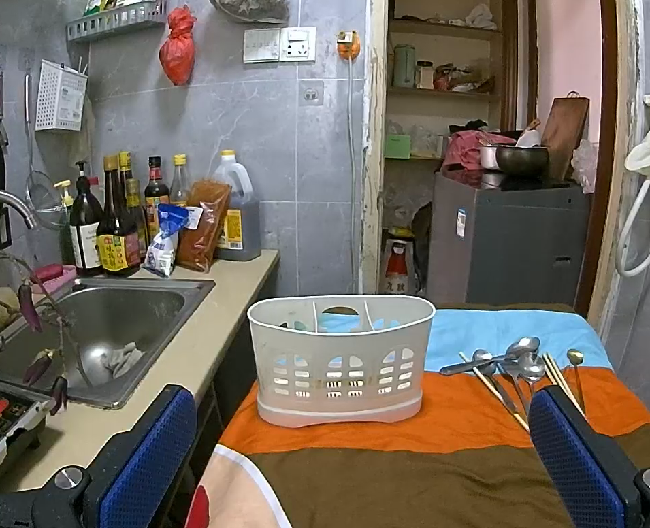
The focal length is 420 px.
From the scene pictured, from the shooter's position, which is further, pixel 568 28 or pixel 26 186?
pixel 568 28

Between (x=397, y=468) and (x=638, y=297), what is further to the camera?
(x=638, y=297)

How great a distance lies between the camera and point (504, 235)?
1.35 meters

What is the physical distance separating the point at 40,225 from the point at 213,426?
0.67 meters

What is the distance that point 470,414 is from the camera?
43.9 cm

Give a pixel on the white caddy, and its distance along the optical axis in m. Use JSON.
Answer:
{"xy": [341, 358], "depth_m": 0.395}

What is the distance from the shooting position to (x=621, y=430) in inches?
14.80

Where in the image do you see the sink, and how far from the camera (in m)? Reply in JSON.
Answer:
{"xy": [122, 321], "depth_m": 0.827}

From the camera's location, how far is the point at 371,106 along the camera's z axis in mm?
935

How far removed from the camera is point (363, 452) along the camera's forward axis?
1.263ft

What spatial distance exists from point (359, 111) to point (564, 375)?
724 millimetres

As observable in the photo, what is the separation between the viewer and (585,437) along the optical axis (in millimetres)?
72

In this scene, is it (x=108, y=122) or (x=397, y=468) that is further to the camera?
(x=108, y=122)

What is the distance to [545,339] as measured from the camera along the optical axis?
582 mm

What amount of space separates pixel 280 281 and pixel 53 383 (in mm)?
696

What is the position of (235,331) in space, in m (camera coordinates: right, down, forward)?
(-0.146, 0.108, 0.659)

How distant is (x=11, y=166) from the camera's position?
69.3 centimetres

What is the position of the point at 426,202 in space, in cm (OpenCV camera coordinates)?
(54.5, -33.5, 219.6)

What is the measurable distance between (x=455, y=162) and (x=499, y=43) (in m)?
0.80
